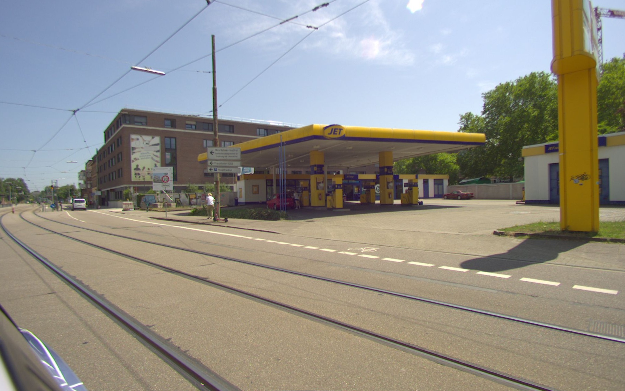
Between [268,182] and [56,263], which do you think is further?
[268,182]

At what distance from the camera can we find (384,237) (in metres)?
11.0

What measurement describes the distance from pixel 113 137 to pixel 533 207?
71.9 metres

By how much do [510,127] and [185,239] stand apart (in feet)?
162

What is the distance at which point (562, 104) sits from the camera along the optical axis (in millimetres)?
9349

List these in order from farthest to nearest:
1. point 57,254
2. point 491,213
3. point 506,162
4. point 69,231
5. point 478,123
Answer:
point 478,123 → point 506,162 → point 491,213 → point 69,231 → point 57,254

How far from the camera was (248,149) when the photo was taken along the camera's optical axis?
2535cm

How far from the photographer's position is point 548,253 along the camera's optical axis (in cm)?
736

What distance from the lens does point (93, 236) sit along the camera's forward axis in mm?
13289

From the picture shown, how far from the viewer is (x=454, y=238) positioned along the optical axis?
33.2ft

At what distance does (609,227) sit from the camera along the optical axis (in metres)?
9.12

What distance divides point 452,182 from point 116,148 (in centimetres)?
6238

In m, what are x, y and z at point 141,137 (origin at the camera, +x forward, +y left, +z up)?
(60.05, 30.79, 10.11)

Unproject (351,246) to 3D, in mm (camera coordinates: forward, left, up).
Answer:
(9092, -1237, -1426)

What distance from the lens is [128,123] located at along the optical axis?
5929cm

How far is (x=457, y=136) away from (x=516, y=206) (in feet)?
20.6

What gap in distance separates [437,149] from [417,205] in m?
7.22

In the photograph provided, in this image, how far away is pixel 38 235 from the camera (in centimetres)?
1397

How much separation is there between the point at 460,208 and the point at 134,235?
19.5m

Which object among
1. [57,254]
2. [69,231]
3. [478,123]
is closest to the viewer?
[57,254]

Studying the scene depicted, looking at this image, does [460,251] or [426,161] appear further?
[426,161]

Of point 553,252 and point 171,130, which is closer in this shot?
point 553,252

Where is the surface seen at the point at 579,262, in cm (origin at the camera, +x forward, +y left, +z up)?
(652, -545, -132)
